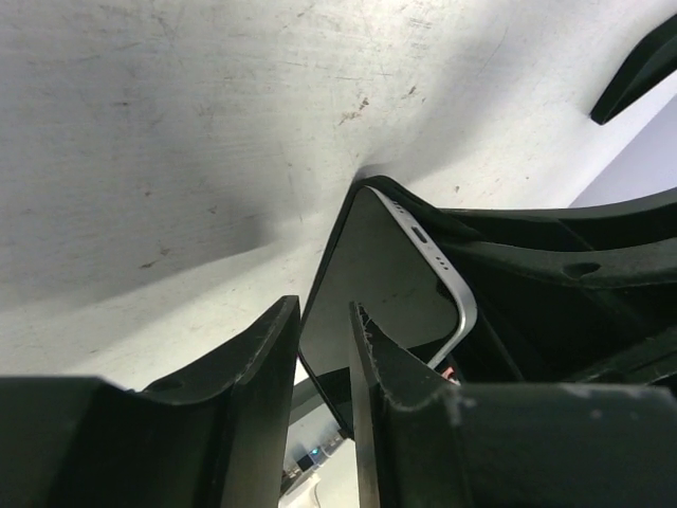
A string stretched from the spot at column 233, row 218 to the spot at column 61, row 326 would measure 5.9 cm.
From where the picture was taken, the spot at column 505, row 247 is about 15.2 cm away.
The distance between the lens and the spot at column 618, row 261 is 12.2 cm.
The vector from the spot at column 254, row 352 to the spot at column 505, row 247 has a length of 10.2 cm.
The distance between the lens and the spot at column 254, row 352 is 9.3 cm.
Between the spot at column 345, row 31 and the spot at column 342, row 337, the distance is 14.8 cm.
